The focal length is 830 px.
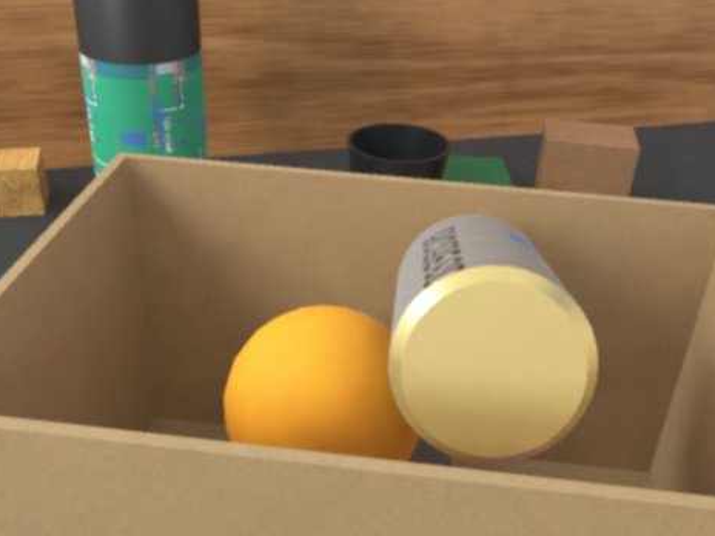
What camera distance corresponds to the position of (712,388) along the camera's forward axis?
1.267 feet

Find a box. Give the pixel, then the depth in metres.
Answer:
(587, 157), 0.720 metres

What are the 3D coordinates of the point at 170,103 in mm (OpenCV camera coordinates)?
(-136, -119, 605)

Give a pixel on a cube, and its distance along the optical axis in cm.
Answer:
(14,182), 69.6 cm

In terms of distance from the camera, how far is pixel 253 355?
1.062ft

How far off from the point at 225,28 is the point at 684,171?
488mm

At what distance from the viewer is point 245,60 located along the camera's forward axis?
0.838 metres

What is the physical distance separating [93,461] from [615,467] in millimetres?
327

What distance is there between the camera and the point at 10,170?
2.264 ft

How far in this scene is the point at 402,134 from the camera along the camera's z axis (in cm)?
68.7

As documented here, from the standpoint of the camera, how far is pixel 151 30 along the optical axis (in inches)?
22.60

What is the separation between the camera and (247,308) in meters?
0.447

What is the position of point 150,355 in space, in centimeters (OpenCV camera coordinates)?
(-11.8, 4.9, 47.1)

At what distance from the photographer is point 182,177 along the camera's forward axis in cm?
41.2
